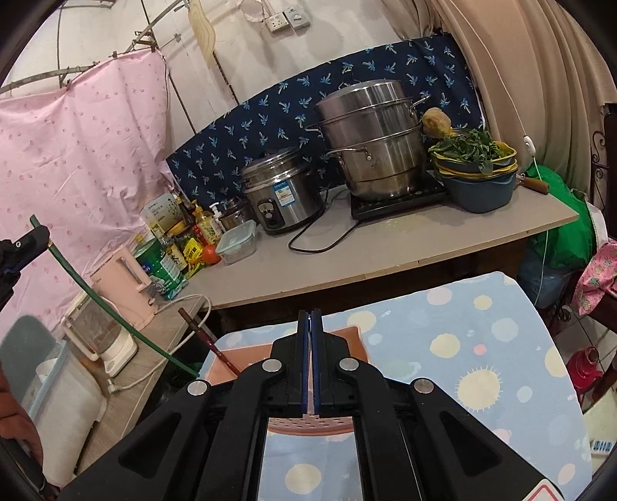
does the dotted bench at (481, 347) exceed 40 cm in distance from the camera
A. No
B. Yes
A
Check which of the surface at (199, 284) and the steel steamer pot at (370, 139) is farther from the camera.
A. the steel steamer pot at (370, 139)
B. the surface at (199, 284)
B
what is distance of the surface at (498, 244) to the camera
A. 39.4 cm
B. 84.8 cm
A
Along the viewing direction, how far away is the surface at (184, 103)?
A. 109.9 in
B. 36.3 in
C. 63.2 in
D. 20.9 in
B
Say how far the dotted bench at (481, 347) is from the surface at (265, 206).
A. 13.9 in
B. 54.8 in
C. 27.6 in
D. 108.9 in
C
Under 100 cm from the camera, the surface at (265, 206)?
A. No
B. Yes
B
